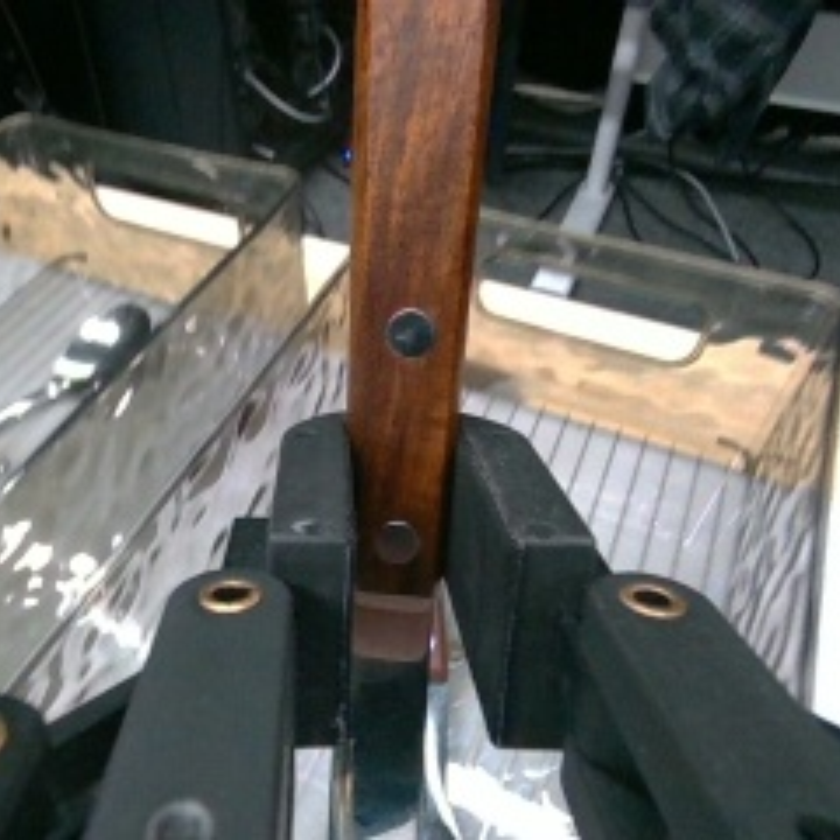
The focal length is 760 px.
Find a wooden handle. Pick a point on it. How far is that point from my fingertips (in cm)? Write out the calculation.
Where the fingertips would meet: at (381, 464), depth ≈ 11.2 cm
Wooden handle: at (428, 40), depth ≈ 7.4 cm
Ahead = object depth - fingertip depth = 7.4 - 11.2 = -3.8 cm
Right of the fingertips ≈ 0.2 cm
Down from the fingertips ≈ -4.4 cm
Total distance = √(ahead² + right² + down²) = √((-3.8)² + 0.2² + (-4.4)²) = 5.8 cm
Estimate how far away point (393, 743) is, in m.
0.095
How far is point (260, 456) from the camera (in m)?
0.243
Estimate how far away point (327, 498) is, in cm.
7.9
